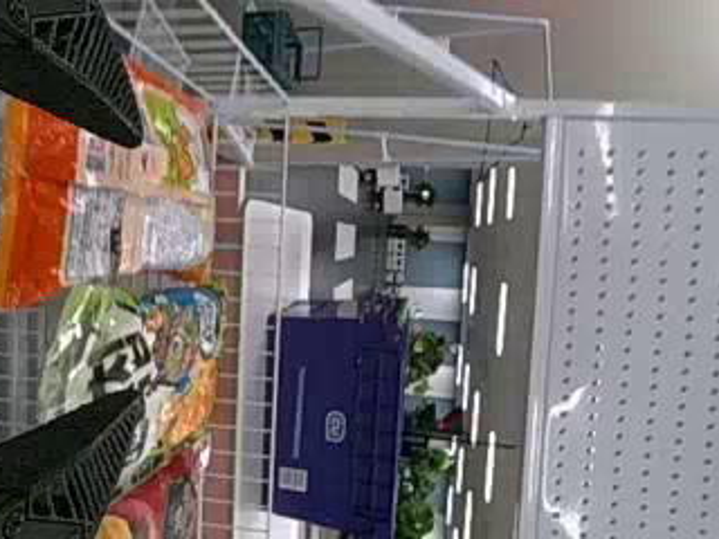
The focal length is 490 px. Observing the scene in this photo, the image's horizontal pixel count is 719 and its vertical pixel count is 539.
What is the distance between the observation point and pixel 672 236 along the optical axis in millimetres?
443

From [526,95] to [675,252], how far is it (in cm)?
177.2

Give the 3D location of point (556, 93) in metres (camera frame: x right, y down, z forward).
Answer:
(0.799, -0.720, 2.014)

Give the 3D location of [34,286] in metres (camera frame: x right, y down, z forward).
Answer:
(-0.167, 0.009, 0.240)

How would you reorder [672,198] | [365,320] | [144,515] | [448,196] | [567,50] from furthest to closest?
1. [448,196]
2. [567,50]
3. [365,320]
4. [672,198]
5. [144,515]

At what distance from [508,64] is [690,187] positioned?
1.787 m

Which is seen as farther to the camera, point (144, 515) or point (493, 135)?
point (493, 135)

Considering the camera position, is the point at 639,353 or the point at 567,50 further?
the point at 567,50

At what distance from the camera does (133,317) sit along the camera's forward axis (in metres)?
0.307

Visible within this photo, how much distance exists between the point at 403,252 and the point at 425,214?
2.609 feet

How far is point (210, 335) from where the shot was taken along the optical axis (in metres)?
0.419

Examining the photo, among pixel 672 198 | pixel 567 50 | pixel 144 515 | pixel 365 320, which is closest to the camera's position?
pixel 144 515

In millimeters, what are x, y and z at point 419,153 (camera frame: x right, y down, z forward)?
(307, -605, 2559)

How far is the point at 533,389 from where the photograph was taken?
459mm

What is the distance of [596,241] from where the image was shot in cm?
45.0

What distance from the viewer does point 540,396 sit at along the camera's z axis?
45.9 centimetres

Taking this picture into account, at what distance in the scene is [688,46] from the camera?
194.0 centimetres

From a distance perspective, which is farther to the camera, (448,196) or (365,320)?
(448,196)

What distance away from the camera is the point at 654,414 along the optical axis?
1.492 feet

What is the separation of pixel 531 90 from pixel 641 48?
44.3 centimetres

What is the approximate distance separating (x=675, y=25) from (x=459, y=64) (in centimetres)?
211.9

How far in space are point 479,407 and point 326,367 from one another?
7.179 m

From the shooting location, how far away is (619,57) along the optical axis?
1978mm
